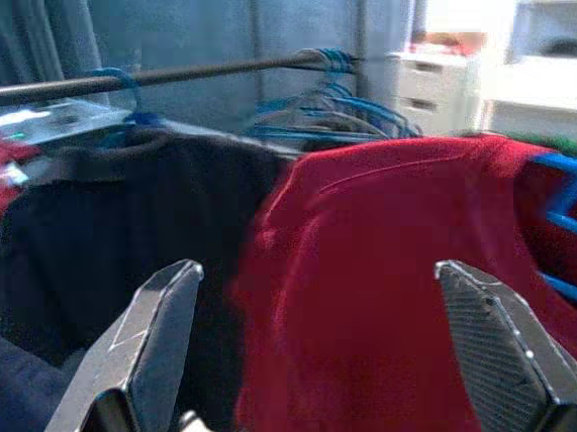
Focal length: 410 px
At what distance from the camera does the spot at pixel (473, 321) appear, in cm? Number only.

9.1

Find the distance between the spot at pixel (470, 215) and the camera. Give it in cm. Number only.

20.8

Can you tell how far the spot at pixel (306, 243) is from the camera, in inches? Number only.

8.8

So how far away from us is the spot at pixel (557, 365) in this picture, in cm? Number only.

7.2

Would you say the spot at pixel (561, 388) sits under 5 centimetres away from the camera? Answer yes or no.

No

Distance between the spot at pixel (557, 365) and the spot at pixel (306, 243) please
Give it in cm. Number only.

15.8

